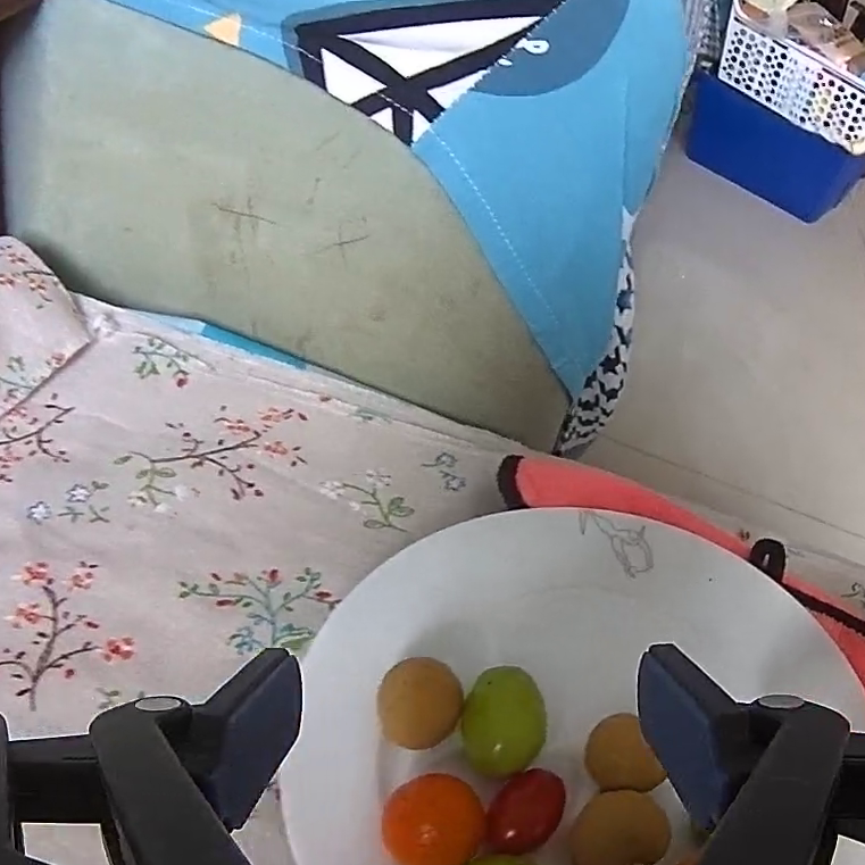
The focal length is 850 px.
Is the width of the brown round fruit at (418, 693) above 4 centimetres?
[A] No
[B] Yes
-> [A]
What would you say the width of the green fruit at (507, 718) is?
[A] 4.6 centimetres
[B] 2.6 centimetres
[C] 1.5 centimetres
[D] 0.9 centimetres
-> [B]
What's the camera's distance to the white plate?
[A] 18.2 centimetres
[B] 31.2 centimetres
-> [B]
